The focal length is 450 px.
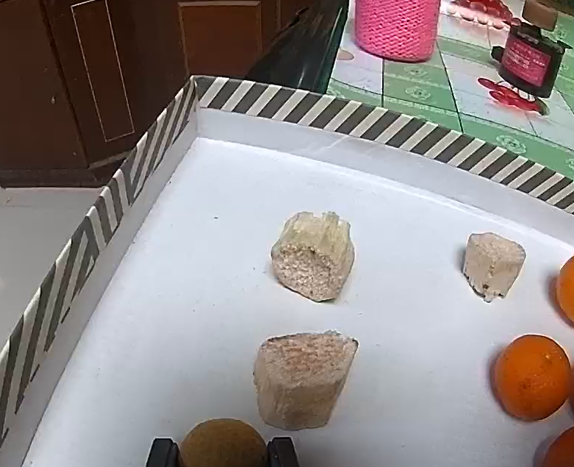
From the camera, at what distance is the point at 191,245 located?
0.583 feet

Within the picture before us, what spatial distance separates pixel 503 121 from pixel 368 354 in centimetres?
25.6

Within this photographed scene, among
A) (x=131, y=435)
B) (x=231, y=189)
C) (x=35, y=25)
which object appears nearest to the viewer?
(x=131, y=435)

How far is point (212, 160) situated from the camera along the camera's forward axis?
219mm

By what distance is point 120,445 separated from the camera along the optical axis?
117mm

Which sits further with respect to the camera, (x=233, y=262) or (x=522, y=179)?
(x=522, y=179)

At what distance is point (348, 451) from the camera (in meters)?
0.127

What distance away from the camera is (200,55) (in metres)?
1.245

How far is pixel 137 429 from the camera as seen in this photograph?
0.122m

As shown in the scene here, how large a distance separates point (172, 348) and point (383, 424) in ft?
0.244

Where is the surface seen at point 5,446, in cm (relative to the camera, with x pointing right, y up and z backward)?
(-7.6, -5.5, -9.6)

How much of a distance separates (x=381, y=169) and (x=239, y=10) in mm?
1098

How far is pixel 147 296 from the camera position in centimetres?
15.7

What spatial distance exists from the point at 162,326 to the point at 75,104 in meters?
1.300

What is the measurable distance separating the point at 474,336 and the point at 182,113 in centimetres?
15.7

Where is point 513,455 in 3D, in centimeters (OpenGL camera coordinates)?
(8.2, -7.1, -13.0)

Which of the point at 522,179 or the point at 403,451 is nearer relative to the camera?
the point at 403,451

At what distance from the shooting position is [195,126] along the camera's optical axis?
0.727 feet

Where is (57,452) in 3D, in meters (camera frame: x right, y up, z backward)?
(-0.068, -0.063, -0.111)

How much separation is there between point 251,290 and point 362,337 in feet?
0.144

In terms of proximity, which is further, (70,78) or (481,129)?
(70,78)

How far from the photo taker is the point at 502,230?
214mm

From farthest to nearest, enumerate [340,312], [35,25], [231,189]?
1. [35,25]
2. [231,189]
3. [340,312]
